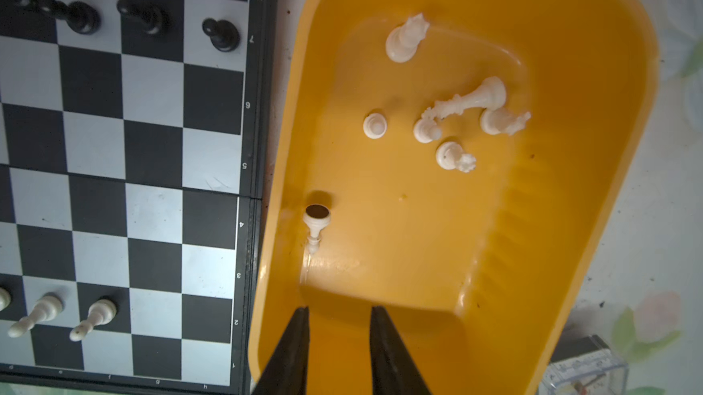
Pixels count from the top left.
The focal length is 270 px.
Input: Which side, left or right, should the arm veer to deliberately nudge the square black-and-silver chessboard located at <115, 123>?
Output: left
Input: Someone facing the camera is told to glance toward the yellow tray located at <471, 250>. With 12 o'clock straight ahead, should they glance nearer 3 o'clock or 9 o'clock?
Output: 9 o'clock
